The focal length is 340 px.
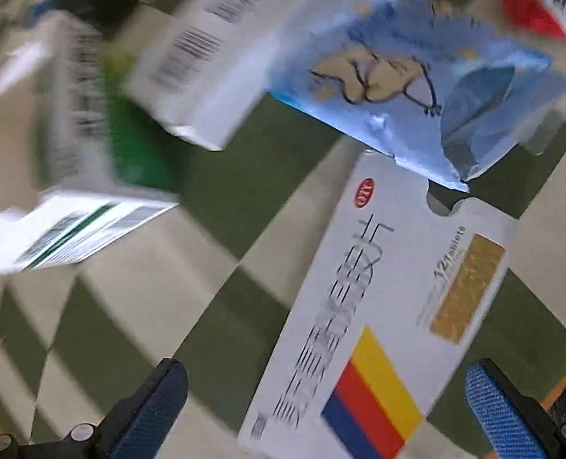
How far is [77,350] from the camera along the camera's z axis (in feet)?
0.82

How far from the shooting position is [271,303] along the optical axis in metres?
0.20

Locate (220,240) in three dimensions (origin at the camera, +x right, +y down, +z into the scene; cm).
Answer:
(-4.0, 0.7, 21.6)

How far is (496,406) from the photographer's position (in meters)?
0.07

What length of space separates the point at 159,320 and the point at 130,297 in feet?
0.10

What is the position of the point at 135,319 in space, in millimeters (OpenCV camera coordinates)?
(-114, 65, 233)

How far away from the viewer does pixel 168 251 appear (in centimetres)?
22.7

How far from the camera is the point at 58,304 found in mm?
259

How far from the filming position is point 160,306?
0.745ft

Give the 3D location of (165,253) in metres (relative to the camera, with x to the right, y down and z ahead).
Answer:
(-0.083, 0.015, 0.227)

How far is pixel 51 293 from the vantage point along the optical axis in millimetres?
261

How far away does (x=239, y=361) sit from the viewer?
0.21 meters

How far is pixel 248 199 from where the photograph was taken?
21.2 centimetres

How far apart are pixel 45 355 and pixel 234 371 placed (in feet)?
0.73
